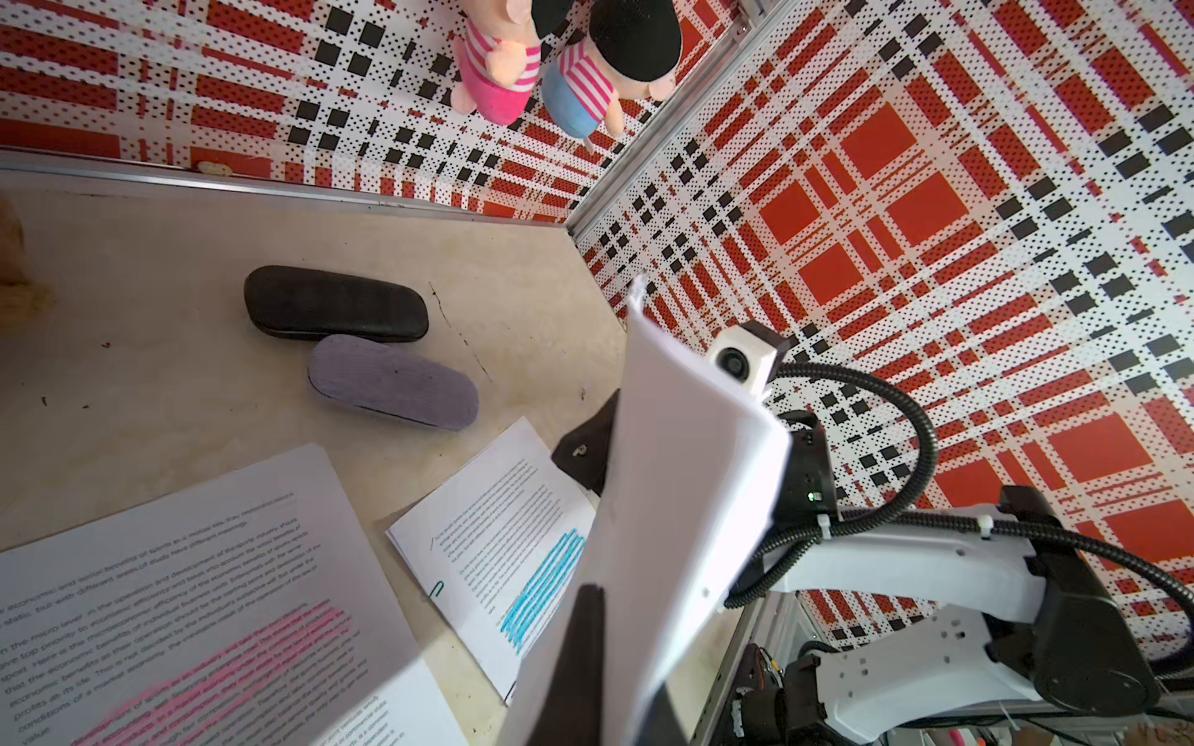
The way the grey case at pixel x=367, y=374 must go, vertically in the frame, to land at the paper at pixel x=491, y=539 is down.
Which way the paper at pixel x=491, y=539 moves to reach the black case at pixel x=304, y=304, left or right in the image: left.
The black case at pixel x=304, y=304 reaches the grey case at pixel x=367, y=374 after moving, by the camera's directions, 5.4 cm to the right, 6.0 cm down and 0.6 cm forward.
